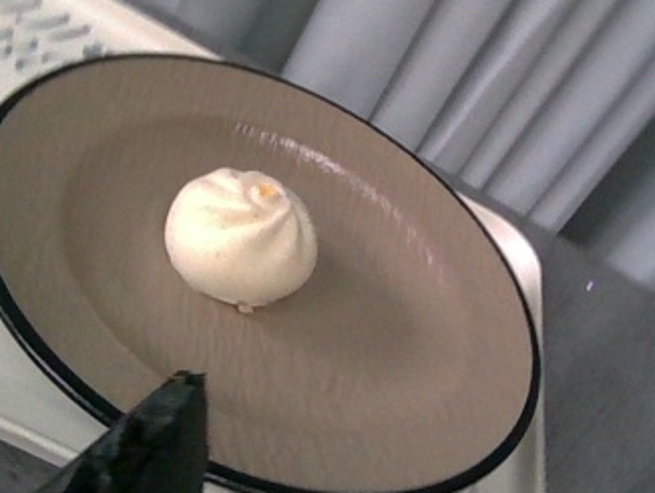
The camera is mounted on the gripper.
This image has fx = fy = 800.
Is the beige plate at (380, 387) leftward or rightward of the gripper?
The answer is left.
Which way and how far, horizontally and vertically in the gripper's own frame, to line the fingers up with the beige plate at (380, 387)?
You'd move 0.6 inches to the left and 5.3 inches down.
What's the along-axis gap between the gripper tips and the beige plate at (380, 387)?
Roughly 5.9 inches.
